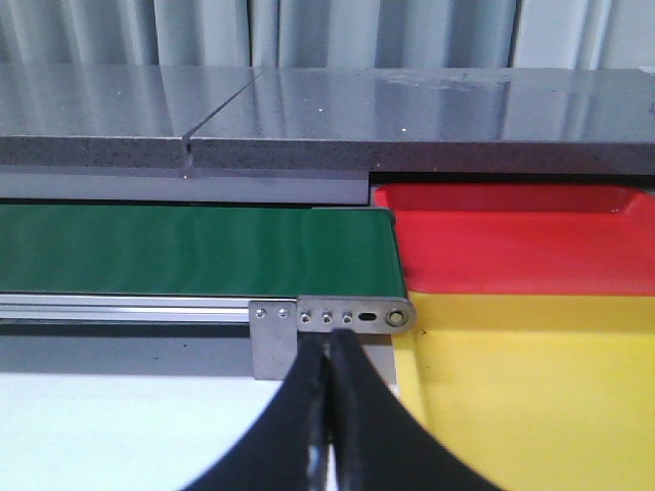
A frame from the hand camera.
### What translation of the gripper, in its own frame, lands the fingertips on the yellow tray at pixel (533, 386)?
right 143 mm, down 155 mm and forward 200 mm

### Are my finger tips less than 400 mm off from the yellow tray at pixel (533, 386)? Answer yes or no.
yes

